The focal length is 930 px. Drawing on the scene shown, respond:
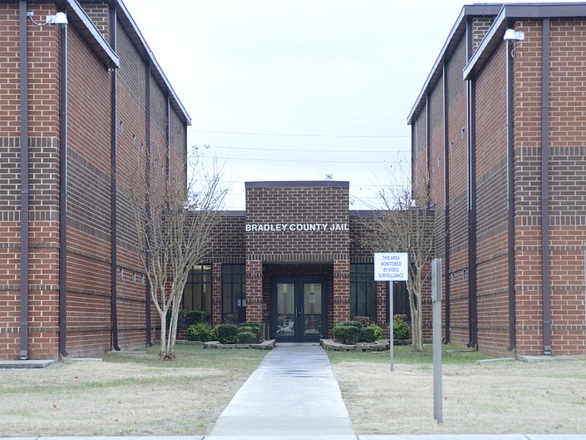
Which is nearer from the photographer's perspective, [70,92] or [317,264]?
[70,92]

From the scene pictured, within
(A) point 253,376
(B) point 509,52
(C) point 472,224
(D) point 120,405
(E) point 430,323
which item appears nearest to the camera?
(D) point 120,405

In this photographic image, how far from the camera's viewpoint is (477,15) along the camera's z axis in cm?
2732

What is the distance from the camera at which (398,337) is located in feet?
108

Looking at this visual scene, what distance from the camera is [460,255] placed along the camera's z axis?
2945 centimetres

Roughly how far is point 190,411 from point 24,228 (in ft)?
28.1

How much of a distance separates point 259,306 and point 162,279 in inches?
412

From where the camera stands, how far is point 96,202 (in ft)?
78.9

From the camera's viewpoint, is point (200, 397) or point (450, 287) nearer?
point (200, 397)

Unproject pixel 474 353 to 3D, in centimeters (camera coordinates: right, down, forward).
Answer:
(487, 359, 2488)

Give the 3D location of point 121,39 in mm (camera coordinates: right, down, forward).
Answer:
(-5062, -5333, 27552)

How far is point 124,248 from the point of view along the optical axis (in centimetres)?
2774

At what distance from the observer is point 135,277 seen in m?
29.7

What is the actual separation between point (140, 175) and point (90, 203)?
2.65m

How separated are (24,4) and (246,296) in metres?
16.1

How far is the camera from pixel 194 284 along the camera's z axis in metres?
35.7

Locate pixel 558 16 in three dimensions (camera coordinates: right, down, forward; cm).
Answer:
(605, -463, 2103)

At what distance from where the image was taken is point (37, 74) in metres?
20.0

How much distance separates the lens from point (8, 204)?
780 inches

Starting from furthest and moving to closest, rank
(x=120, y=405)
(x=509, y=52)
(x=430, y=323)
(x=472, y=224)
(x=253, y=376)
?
(x=430, y=323) > (x=472, y=224) > (x=509, y=52) > (x=253, y=376) > (x=120, y=405)

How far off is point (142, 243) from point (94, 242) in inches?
47.5

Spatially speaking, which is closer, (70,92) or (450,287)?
(70,92)

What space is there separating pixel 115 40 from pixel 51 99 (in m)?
6.72
